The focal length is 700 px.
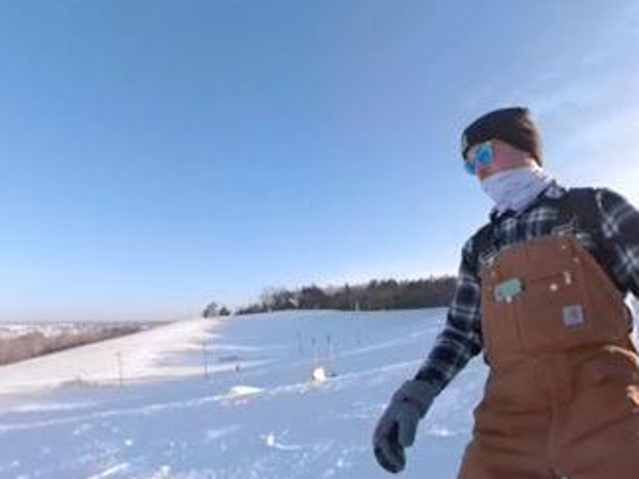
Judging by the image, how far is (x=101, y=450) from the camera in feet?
19.7

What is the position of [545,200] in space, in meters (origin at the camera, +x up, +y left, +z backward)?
(0.12, -0.74, -2.16)

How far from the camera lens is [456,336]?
93.6 inches

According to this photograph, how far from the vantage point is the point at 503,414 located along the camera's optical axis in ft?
6.14

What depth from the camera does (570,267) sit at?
1.90 m

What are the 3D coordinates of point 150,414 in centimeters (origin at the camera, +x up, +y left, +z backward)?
(-186, 163, -751)

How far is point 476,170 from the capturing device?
234cm

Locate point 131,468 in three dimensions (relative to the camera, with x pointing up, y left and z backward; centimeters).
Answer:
(-172, 131, -533)

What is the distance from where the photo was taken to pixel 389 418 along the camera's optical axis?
2293mm

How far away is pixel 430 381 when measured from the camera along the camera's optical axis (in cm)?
233

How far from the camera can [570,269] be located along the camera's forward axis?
190 cm

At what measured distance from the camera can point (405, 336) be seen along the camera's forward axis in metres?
21.6
